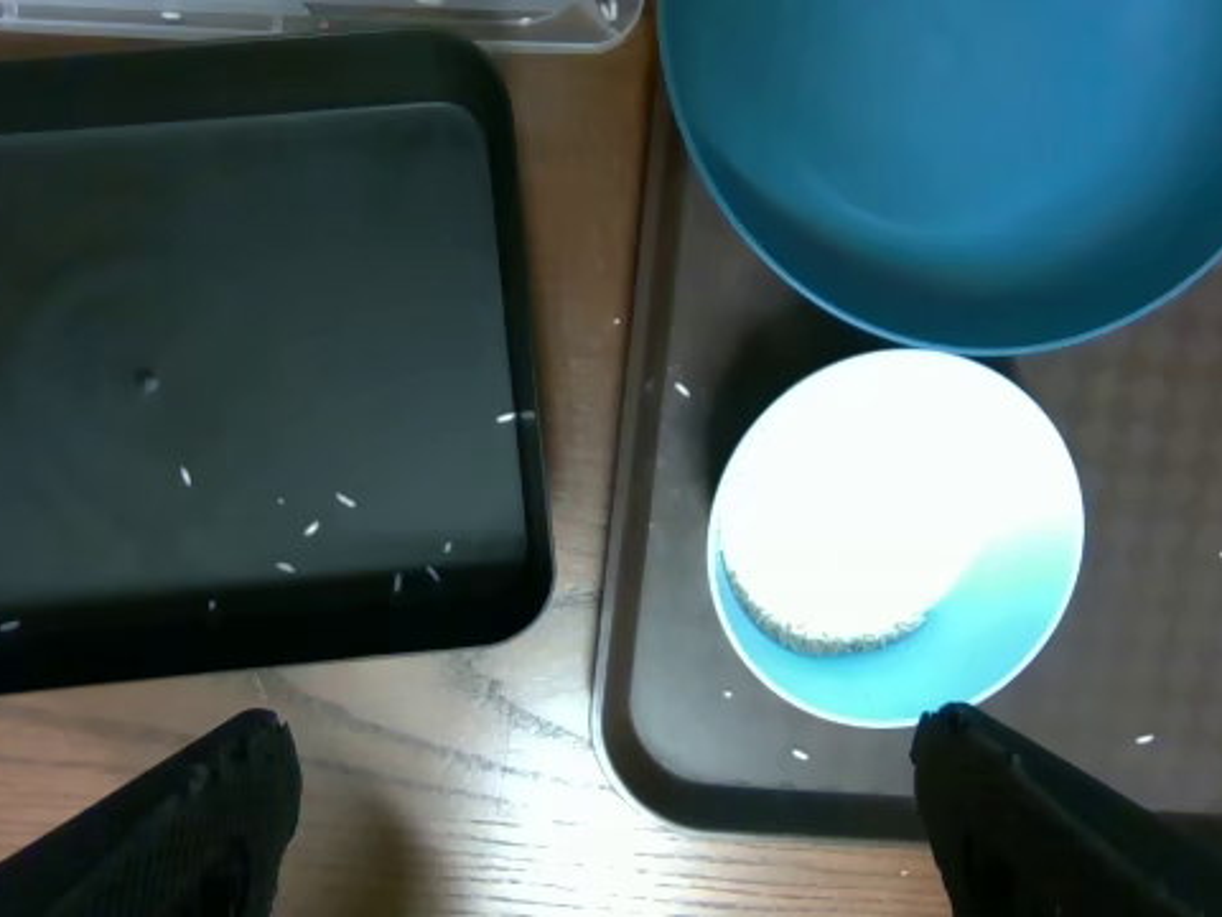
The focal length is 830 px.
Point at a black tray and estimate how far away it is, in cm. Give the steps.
Pixel: (154, 258)
Edge pixels: (122, 54), (168, 674)
Span in pixels = sqrt((168 - 122)^2 + (674 - 54)^2) = 622 px
Real span ≈ 20.4 cm
Distance = focal length * real span / span in pixels = 830 * 20.4 / 622 = 27.2 cm
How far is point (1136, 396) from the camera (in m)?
0.301
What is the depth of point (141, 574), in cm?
29.3
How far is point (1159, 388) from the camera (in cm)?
30.0
